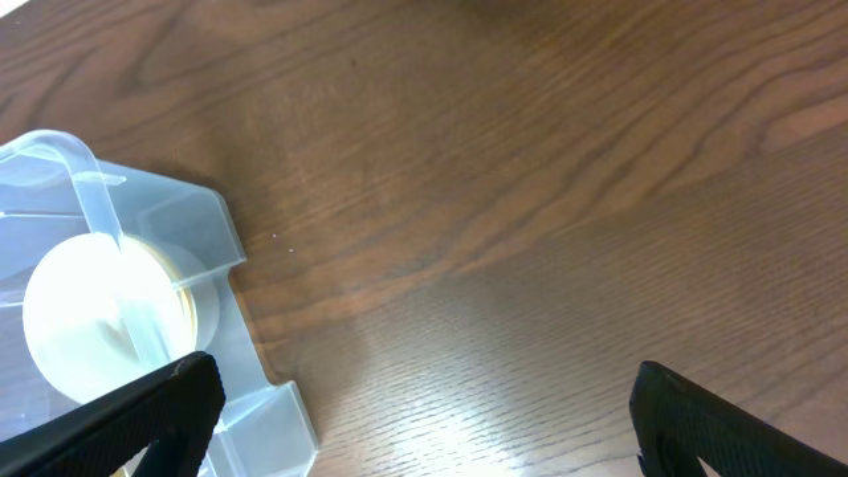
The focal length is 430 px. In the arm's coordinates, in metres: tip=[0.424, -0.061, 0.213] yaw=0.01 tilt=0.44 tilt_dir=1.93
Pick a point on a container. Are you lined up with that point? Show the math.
Container: at (134, 206)
Where the gripper would land: (468, 279)
Error right in the picture ≈ -0.204 m
Error up in the picture ≈ 0.049 m
Picture right, in the arm's axes = (cos(yaw), sin(yaw)) = (cos(0.01), sin(0.01)) = (1.000, 0.010)
Picture up, in the arm's axes = (-sin(yaw), cos(yaw)) = (-0.010, 1.000)
Move = error right × picture right + error up × picture up = -0.204 × (1.000, 0.010) + 0.049 × (-0.010, 1.000) = (-0.204, 0.047) m
Goal = tip + move = (0.424, -0.061) + (-0.204, 0.047) = (0.220, -0.014) m
Length of the move = √((-0.204)² + 0.047²) = 0.209 m
Lined up (within 0.02 m)? 0.209 ≥ 0.02, so no
